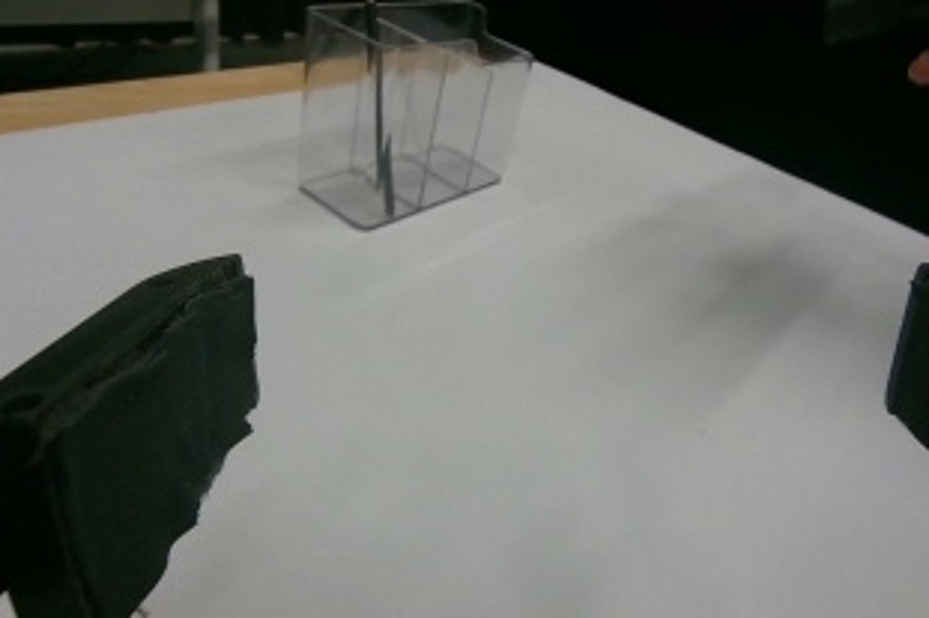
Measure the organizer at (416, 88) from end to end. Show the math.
True span ≈ 12.1 cm
Opposite edges: (415, 4), (415, 210)
Apparent span = 210 - 4 = 206 px
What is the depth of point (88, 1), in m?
1.509
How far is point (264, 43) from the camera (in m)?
2.357
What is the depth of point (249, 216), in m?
0.338
